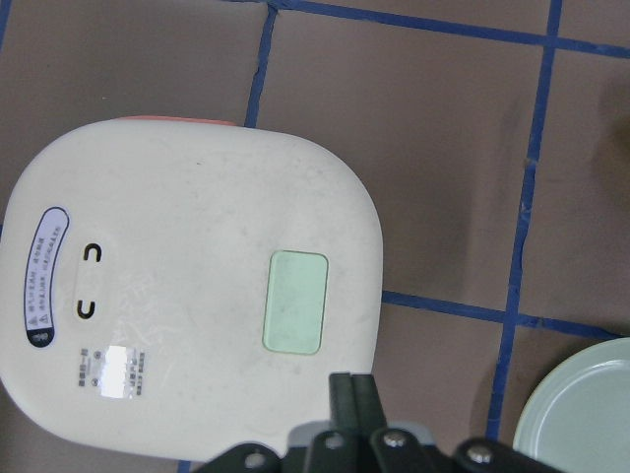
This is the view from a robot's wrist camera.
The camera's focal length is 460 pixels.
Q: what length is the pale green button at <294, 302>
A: approximately 4.4 cm
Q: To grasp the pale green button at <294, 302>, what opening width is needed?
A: approximately 2.6 cm
